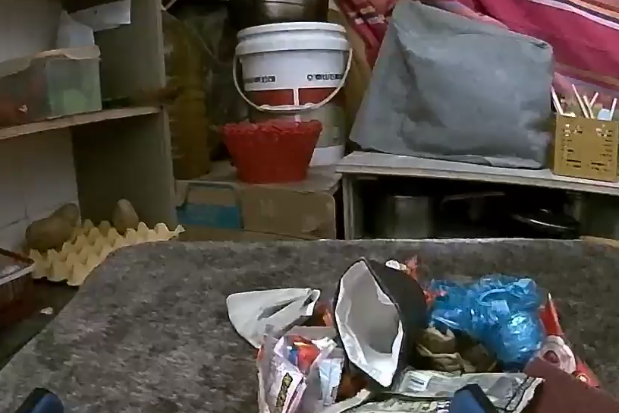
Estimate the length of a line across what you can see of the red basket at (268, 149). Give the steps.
Physical size: about 18.5 cm
Edge pixels: (229, 155), (315, 148)
Apparent size = sqrt((315 - 229)^2 + (155 - 148)^2) = 86 px
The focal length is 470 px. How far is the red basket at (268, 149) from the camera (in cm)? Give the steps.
Depth = focal length * physical size / apparent size = 470 * 18.5 / 86 = 101.1 cm
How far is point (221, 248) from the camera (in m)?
0.612
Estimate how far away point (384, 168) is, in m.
0.930
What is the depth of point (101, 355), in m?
0.394
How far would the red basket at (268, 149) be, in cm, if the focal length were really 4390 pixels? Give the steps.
Depth = focal length * physical size / apparent size = 4390 * 18.5 / 86 = 944.4 cm
